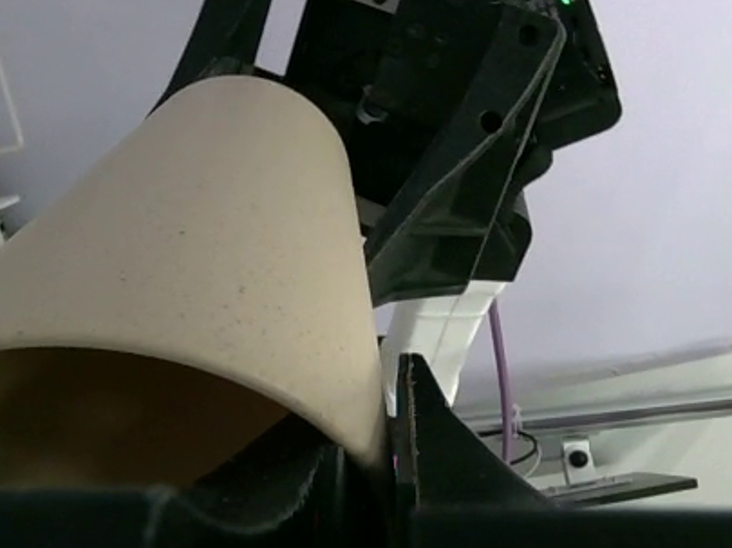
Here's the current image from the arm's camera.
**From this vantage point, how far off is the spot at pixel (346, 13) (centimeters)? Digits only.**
27.9

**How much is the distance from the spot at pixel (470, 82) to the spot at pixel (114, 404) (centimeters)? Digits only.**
16.8

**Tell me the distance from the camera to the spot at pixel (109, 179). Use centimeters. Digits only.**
12.9

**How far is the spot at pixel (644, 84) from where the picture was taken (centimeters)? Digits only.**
78.3

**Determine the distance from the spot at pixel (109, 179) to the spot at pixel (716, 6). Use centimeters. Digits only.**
80.1

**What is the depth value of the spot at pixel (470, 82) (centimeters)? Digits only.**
25.6

